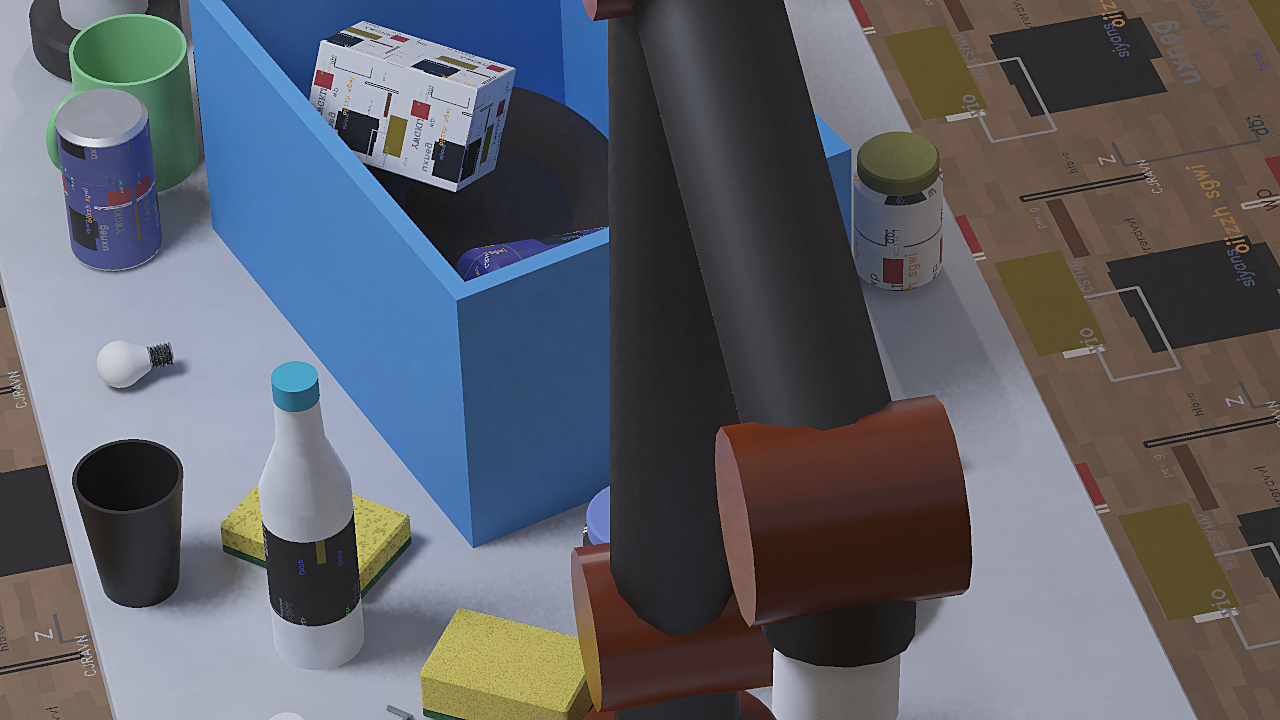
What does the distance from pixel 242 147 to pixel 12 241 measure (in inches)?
8.83

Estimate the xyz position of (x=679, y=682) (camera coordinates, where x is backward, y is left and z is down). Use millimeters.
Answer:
(-3208, -24, 199)

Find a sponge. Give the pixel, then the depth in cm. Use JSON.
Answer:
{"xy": [503, 672], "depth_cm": 336.3}

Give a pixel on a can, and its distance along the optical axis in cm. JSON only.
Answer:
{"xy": [109, 179], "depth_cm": 368.3}

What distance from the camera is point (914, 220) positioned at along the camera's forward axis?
143.89 inches

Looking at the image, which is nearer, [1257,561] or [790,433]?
[790,433]

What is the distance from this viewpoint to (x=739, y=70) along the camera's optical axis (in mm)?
2701

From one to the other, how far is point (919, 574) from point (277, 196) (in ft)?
3.539

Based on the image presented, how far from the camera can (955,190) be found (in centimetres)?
514.0

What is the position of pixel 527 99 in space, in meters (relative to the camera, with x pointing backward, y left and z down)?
(-3.733, 0.081, -0.187)

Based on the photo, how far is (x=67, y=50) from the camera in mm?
3891

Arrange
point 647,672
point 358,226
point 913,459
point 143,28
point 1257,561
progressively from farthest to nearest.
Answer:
point 1257,561
point 143,28
point 358,226
point 647,672
point 913,459

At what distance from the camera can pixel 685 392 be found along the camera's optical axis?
9.889 feet

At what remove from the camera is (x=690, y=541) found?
10.240 ft

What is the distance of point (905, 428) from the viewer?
8.671 feet

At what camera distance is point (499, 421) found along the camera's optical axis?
11.330ft

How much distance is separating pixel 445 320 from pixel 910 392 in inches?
15.27

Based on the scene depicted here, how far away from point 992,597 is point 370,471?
17.43 inches

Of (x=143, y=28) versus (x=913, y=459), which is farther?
(x=143, y=28)
